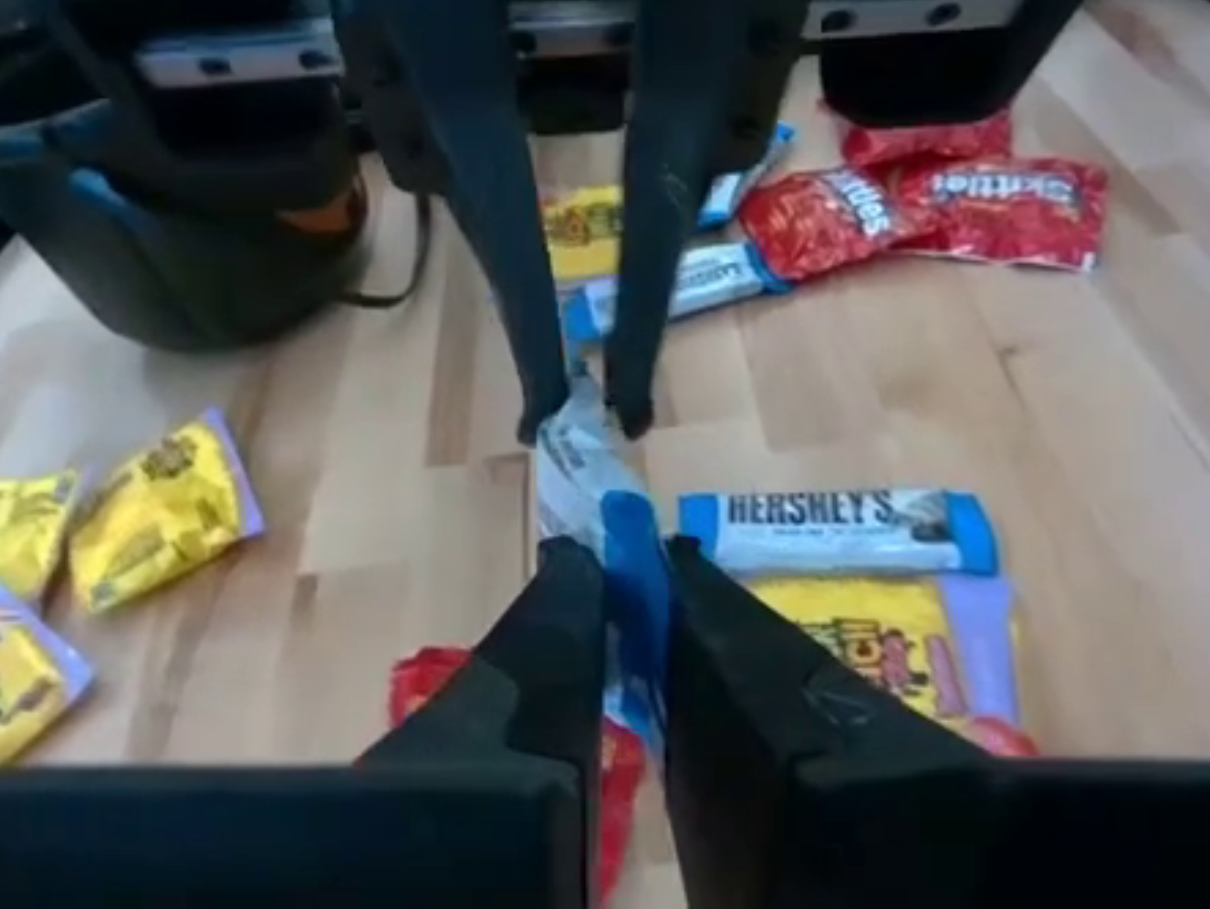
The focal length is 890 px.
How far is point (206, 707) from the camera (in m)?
0.29
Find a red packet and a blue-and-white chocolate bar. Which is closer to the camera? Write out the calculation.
Red packet: at (825, 220), depth ~ 38.4 cm
Blue-and-white chocolate bar: at (885, 529), depth ~ 27.1 cm
Compare the depths: 27.1 < 38.4
Closer: blue-and-white chocolate bar
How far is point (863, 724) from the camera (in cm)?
6.3
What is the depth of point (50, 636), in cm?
31.5
